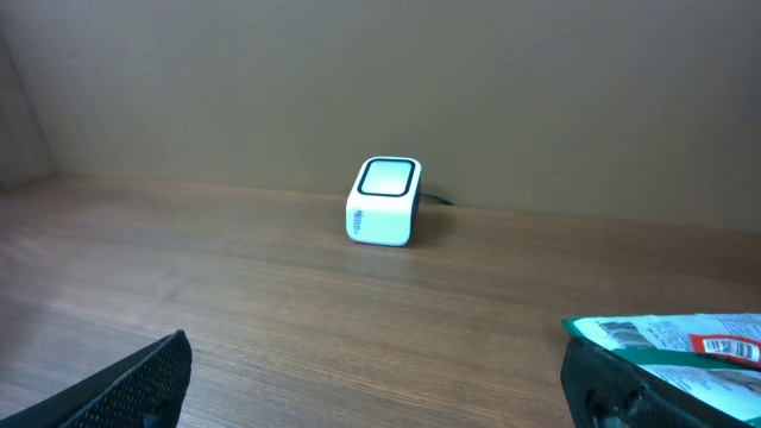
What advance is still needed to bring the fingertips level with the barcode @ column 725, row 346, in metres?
0.160
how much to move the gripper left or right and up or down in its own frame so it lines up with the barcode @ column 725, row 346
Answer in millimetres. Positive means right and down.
273, 149
